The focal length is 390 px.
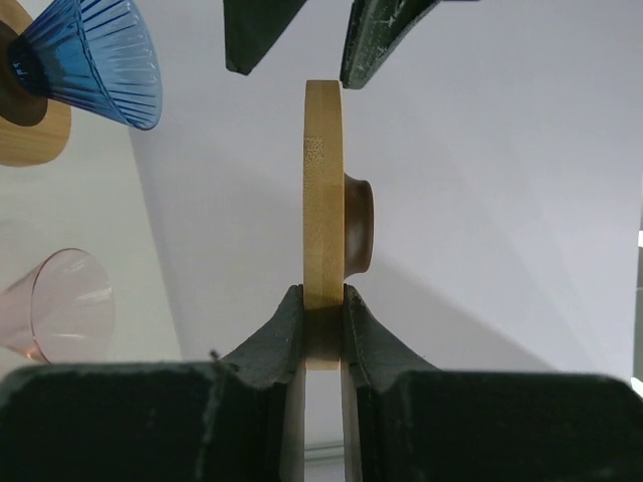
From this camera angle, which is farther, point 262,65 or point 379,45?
point 262,65

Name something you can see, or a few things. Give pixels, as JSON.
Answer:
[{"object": "blue ribbed dripper", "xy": [95, 60]}]

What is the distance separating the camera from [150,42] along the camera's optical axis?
290 millimetres

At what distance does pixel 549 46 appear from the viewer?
0.678m

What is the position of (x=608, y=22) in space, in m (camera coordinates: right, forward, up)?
(0.487, 0.671, 0.381)

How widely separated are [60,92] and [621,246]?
0.925 m

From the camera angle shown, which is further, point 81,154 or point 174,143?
point 174,143

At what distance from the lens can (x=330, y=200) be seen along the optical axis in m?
0.113

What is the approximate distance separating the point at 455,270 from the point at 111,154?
0.647m

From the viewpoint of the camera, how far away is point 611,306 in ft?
2.639

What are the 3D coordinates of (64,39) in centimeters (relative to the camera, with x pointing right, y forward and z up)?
(-14.9, 22.1, 11.6)

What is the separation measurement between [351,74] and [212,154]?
62.4 cm

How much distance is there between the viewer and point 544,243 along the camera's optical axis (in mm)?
767

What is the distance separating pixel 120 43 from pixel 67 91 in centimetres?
6.2

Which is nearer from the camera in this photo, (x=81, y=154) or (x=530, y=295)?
(x=81, y=154)

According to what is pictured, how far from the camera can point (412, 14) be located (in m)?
0.154

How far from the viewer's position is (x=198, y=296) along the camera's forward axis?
2.577 ft

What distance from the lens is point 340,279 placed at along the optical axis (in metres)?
0.116
